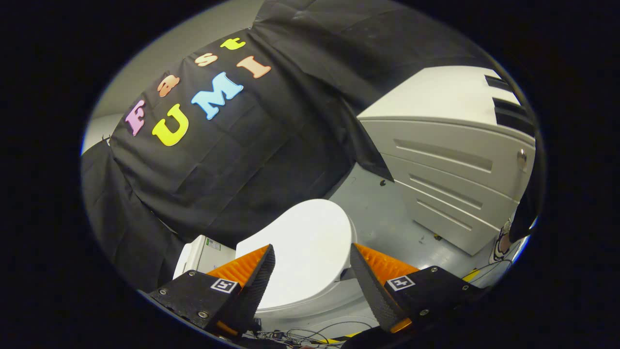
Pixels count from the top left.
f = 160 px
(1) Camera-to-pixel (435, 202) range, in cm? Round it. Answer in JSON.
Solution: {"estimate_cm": 32}
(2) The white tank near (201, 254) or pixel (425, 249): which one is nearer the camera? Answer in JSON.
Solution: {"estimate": "white tank near (201, 254)"}
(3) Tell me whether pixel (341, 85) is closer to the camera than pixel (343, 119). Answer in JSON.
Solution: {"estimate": true}
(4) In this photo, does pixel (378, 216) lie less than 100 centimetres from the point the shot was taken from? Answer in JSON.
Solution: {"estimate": true}
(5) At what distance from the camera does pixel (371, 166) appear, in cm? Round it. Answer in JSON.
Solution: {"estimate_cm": 103}
